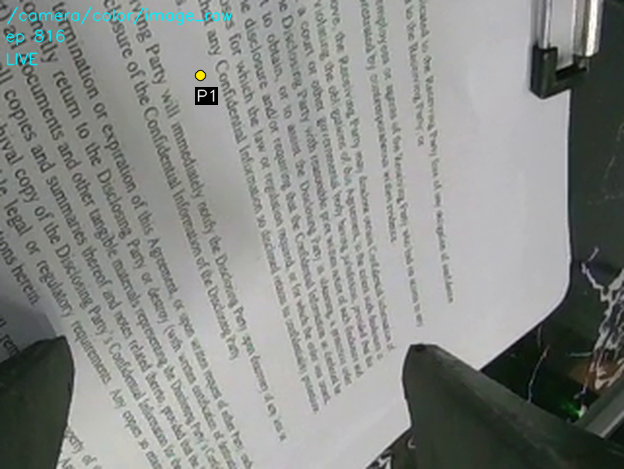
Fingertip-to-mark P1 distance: 2 inches.
